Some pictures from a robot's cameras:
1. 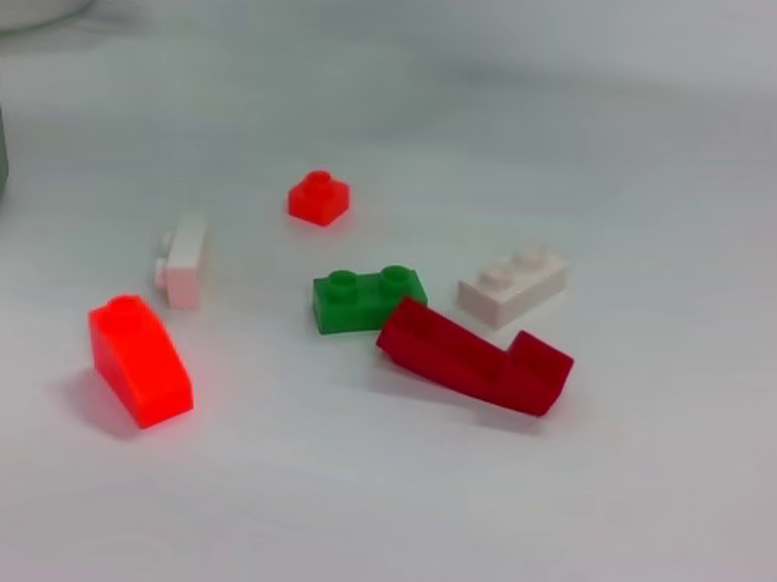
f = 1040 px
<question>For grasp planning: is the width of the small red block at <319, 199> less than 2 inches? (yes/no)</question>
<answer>yes</answer>
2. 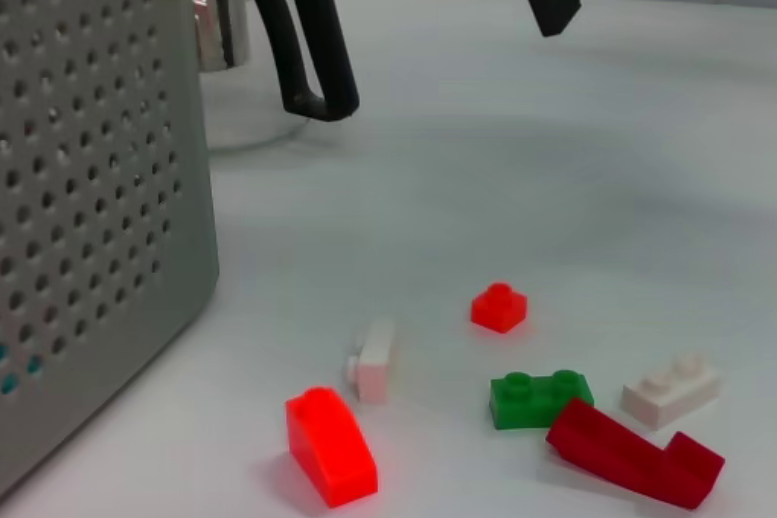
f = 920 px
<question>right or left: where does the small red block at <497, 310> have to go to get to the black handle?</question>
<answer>left</answer>
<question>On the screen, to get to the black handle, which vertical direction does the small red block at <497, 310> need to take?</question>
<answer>up</answer>
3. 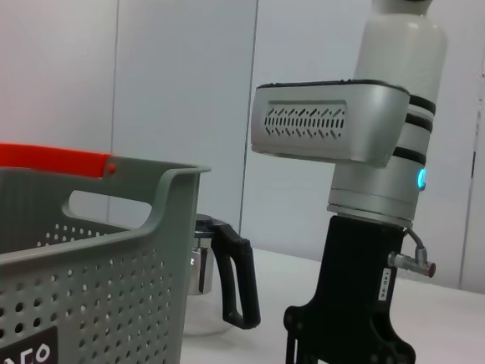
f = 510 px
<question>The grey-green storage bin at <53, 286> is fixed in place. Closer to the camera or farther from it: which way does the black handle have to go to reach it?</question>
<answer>closer</answer>
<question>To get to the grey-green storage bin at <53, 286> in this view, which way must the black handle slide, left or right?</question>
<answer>left</answer>
